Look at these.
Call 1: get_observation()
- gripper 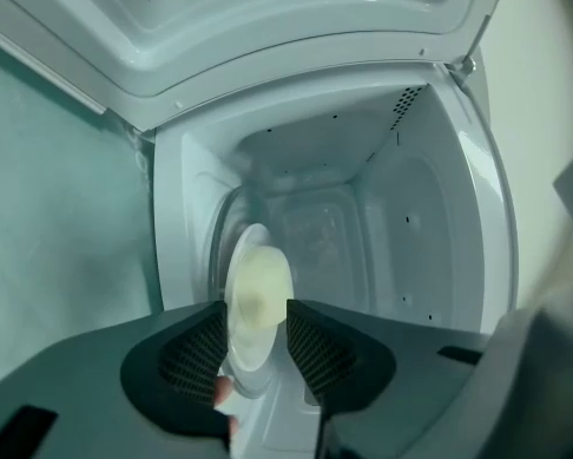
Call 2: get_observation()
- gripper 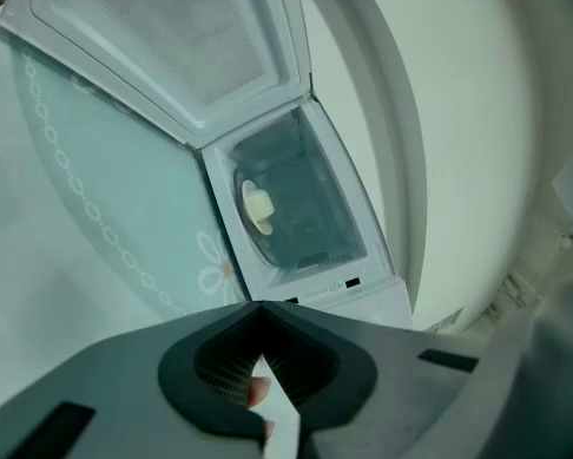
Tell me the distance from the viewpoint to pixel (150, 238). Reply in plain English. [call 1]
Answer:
From the lens, pixel (150, 238) is about 0.119 m away.
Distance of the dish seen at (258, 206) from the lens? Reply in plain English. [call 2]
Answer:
The estimated depth of the dish seen at (258, 206) from the camera is 0.337 m.
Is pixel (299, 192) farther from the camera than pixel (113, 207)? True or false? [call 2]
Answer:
True
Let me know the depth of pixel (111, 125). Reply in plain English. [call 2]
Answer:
Pixel (111, 125) has a depth from the camera of 0.128 m.
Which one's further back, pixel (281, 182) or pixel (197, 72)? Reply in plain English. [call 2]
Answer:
Between pixel (281, 182) and pixel (197, 72), the more distant from the lens is pixel (281, 182).
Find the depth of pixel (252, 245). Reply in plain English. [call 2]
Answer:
From the lens, pixel (252, 245) is about 0.312 m away.
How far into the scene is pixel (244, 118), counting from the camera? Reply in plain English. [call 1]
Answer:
The camera sees pixel (244, 118) at a depth of 0.106 m.
